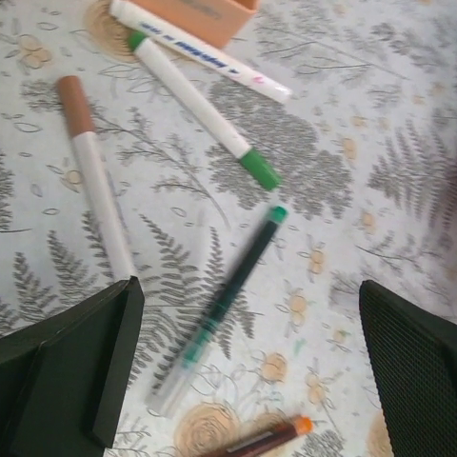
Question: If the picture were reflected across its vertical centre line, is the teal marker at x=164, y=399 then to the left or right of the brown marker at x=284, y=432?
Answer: right

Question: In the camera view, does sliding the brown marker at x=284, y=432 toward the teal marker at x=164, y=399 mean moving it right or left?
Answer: left

